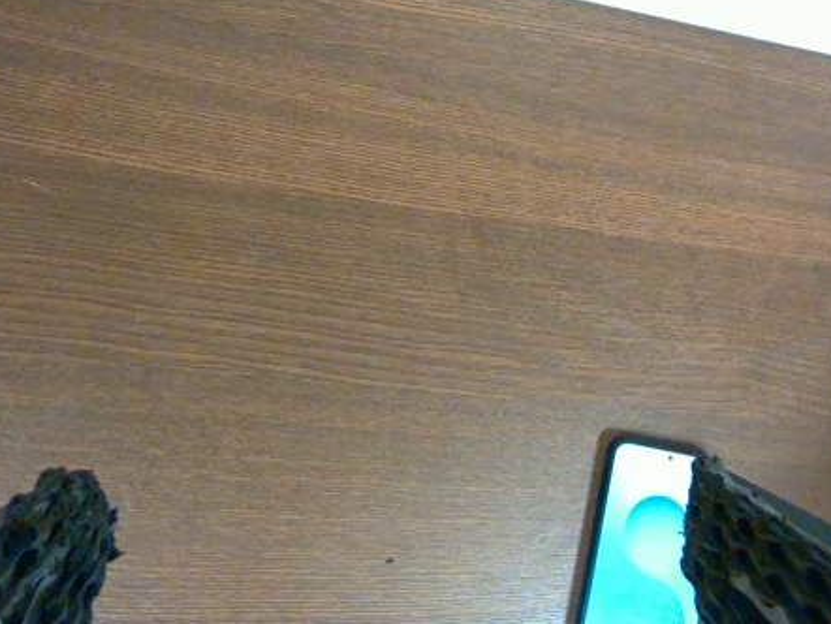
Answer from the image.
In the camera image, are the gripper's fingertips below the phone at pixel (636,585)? No.
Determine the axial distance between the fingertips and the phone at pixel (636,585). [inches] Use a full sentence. The along-axis distance from the fingertips to the phone at pixel (636,585) works out to 6.8 in.
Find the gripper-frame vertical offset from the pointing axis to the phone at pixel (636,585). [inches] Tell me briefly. Move 9.6 in down.
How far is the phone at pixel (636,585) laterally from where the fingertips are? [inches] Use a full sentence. Relative to the jaws, the side-to-side position of the phone at pixel (636,585) is 5.5 in to the right.
